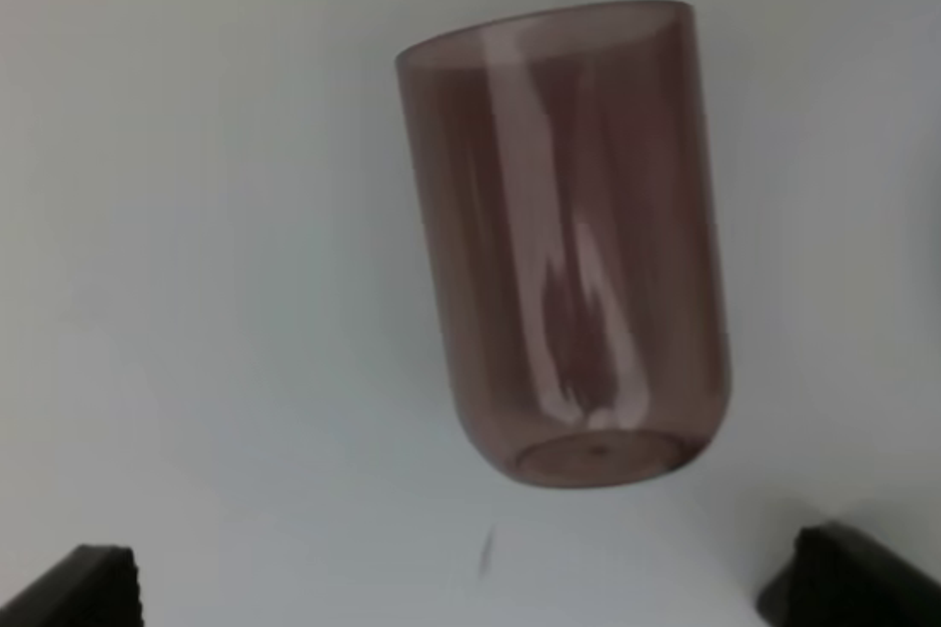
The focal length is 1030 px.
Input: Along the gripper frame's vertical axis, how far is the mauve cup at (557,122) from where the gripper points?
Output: up: 27 millimetres
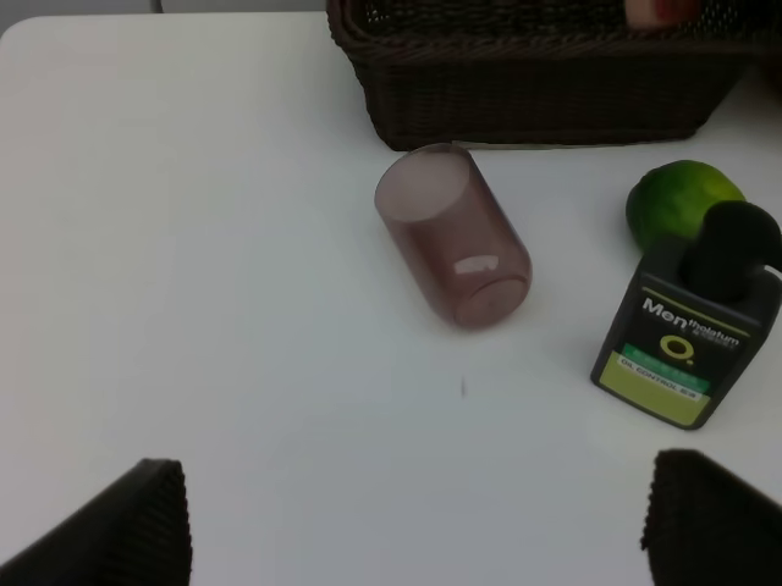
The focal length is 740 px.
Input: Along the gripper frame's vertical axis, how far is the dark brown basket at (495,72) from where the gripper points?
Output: up: 23 millimetres
